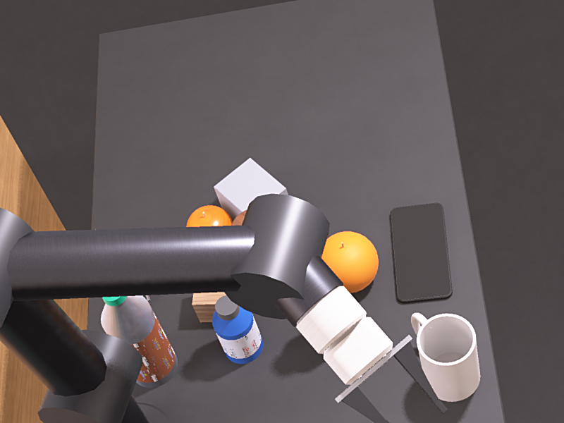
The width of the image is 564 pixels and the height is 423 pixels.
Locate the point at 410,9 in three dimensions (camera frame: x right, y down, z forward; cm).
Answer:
(20.5, -32.1, 203.3)

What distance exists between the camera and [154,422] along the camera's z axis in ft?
5.429

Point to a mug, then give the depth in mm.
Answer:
[448,347], 1659 mm

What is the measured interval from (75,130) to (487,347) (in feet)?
5.448

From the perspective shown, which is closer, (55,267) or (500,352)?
(55,267)

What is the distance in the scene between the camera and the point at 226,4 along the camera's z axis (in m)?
3.243

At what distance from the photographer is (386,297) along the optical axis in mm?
1739

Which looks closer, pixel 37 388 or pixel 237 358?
pixel 237 358

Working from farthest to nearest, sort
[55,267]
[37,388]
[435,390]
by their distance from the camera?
[37,388] → [435,390] → [55,267]

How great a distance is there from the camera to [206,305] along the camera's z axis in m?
1.731

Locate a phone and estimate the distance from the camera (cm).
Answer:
(420, 253), 175.9 cm

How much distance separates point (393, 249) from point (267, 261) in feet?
1.526

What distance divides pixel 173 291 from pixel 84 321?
4.331 feet

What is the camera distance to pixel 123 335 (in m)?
1.613

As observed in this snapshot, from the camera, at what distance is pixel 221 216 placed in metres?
1.798

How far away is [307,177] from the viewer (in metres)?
1.880

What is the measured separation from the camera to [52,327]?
4.532ft

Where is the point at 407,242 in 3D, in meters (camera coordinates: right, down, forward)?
(0.174, 0.043, 1.773)

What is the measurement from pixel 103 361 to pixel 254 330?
269mm
